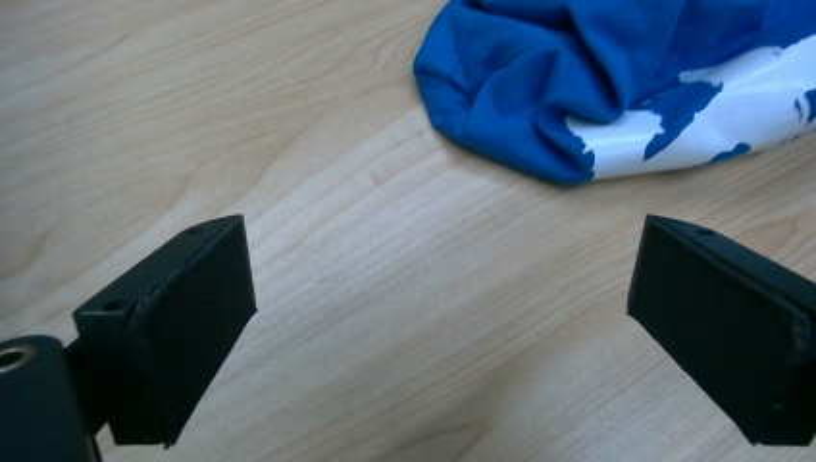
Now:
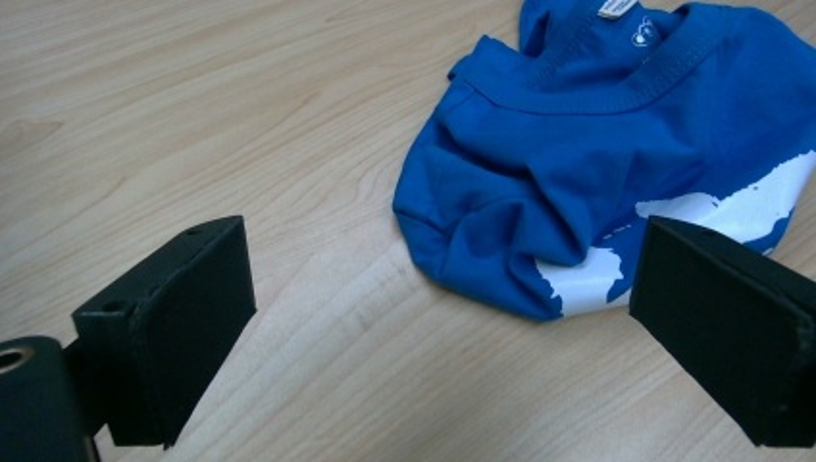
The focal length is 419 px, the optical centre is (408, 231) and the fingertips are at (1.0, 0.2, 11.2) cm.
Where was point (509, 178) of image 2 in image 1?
[546, 28]
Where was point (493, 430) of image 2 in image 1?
[511, 285]
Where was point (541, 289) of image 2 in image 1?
[572, 146]
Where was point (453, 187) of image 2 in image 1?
[481, 41]
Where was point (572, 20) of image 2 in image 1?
out of view
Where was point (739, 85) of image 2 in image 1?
out of view
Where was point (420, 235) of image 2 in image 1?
[441, 97]
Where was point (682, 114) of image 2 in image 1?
out of view
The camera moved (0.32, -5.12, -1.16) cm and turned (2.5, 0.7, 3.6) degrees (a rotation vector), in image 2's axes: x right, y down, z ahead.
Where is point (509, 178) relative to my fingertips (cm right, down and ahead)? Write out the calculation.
Same point in image 1: (546, 28)
Lens distortion: small
With the camera's turn undone = (546, 28) rotated by (-2.5, -0.7, -3.6) degrees = (526, 43)
Parallax in y = 43 − 178 = -135 px
Pixels from centre = 43 − 231 = -188 px
Depth = (focal length × move down − pixels from centre × move ahead) ÷ parallax = (419 × (-5.12) − (-188) × (-1.16)) ÷ (-135) = (-2145.28 − 218.08) ÷ (-135) = -2363.36 ÷ (-135) = 17.5 cm
Right of the camera = (x − centre x) × depth ÷ focal length = (509 − 408) × 17.5 ÷ 419 = 4.2 cm
Down from the camera = (y − centre y) × depth ÷ focal length = (178 − 231) × 17.5 ÷ 419 = -2.2 cm
Offset = (right, down, depth) − fingertips = (4.2, -2.2, 17.5) − (1.0, 0.2, 11.2) = (3.2, -2.4, 6.3) cm
Between the fingers? no
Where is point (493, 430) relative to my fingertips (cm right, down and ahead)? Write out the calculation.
Same point in image 1: (511, 285)
Lens distortion: small
With the camera's turn undone = (511, 285) rotated by (-2.5, -0.7, -3.6) degrees = (510, 297)
Parallax in y = 297 − 430 = -133 px
Pixels from centre = 297 − 231 = 66 px
Depth = (focal length × move down − pixels from centre × move ahead) ÷ parallax = (419 × (-5.12) − 66 × (-1.16)) ÷ (-133) = (-2145.28 − (-76.56)) ÷ (-133) = -2068.72 ÷ (-133) = 15.6 cm
Right of the camera = (x − centre x) × depth ÷ focal length = (493 − 408) × 15.6 ÷ 419 = 3.2 cm
Down from the camera = (y − centre y) × depth ÷ focal length = (430 − 231) × 15.6 ÷ 419 = 7.4 cm
Offset = (right, down, depth) − fingertips = (3.2, 7.4, 15.6) − (1.0, 0.2, 11.2) = (2.2, 7.2, 4.4) cm
Between the fingers? no
